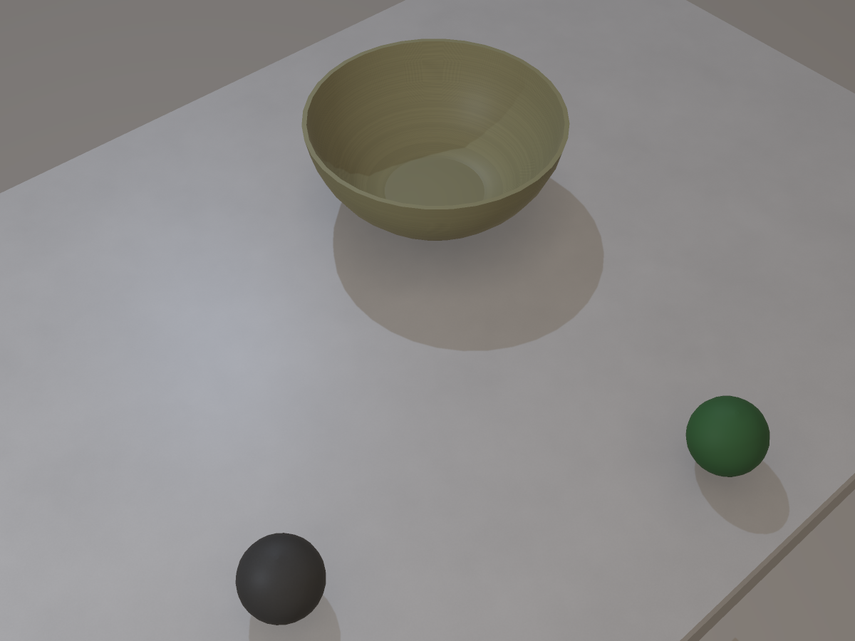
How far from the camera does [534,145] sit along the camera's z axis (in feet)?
2.251

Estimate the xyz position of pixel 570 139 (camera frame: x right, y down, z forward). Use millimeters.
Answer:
(102, -129, 737)

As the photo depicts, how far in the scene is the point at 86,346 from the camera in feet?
2.013

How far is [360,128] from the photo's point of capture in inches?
27.79

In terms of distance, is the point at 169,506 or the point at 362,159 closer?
the point at 169,506

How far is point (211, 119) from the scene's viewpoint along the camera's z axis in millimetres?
750

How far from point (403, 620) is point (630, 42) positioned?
0.508 meters

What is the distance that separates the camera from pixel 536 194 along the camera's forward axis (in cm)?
63.7

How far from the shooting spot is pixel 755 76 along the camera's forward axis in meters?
0.786

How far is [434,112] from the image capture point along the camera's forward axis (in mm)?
723

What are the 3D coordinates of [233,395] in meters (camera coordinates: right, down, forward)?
(-0.111, 0.043, 0.591)

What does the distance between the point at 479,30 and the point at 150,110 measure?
1225mm

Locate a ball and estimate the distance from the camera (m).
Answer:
[281, 578], 0.474 m

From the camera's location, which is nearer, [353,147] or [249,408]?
[249,408]

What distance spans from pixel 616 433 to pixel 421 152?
0.255 meters

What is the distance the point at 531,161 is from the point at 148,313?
0.264 metres

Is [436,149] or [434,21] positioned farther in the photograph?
[434,21]

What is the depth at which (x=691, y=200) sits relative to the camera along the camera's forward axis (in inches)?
27.45
